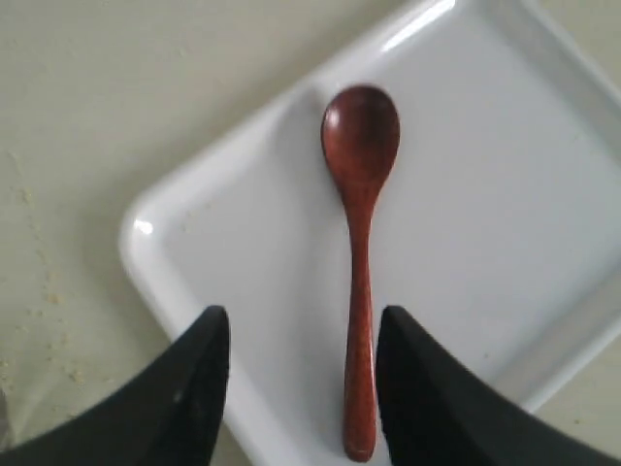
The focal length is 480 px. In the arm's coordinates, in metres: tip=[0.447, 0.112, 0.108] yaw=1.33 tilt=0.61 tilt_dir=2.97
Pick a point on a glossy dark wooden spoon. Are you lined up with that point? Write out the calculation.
Glossy dark wooden spoon: pixel (361, 118)
Spot straight below the gripper: (313, 336)
Offset right in the image ~ 0.023 m
Offset up in the image ~ 0.108 m
Image right, in the arm's axes = (cos(yaw), sin(yaw)) = (cos(1.33), sin(1.33)) = (0.238, 0.971)
Image up, in the arm's axes = (-sin(yaw), cos(yaw)) = (-0.971, 0.238)
Move = offset right * image right + offset up * image up = 0.023 * (0.238, 0.971) + 0.108 * (-0.971, 0.238) = (-0.099, 0.048) m
Target = tip + move = (0.447, 0.112) + (-0.099, 0.048) = (0.348, 0.160) m
Length of the move = sqrt((-0.099)**2 + 0.048**2) = 0.110 m
Lined up (within 0.02 m)? 0.110 >= 0.02, so no
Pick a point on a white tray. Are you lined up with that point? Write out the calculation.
White tray: pixel (497, 233)
Spot straight below the gripper: (313, 336)
Offset right in the image ~ 0.094 m
Offset up in the image ~ 0.054 m
Image right, in the arm's axes = (cos(yaw), sin(yaw)) = (cos(1.33), sin(1.33)) = (0.238, 0.971)
Image up, in the arm's axes = (-sin(yaw), cos(yaw)) = (-0.971, 0.238)
Move = offset right * image right + offset up * image up = 0.094 * (0.238, 0.971) + 0.054 * (-0.971, 0.238) = (-0.030, 0.104) m
Target = tip + move = (0.447, 0.112) + (-0.030, 0.104) = (0.417, 0.216) m
Length of the move = sqrt((-0.030)**2 + 0.104**2) = 0.108 m
Lined up (within 0.02 m)? 0.108 >= 0.02, so no
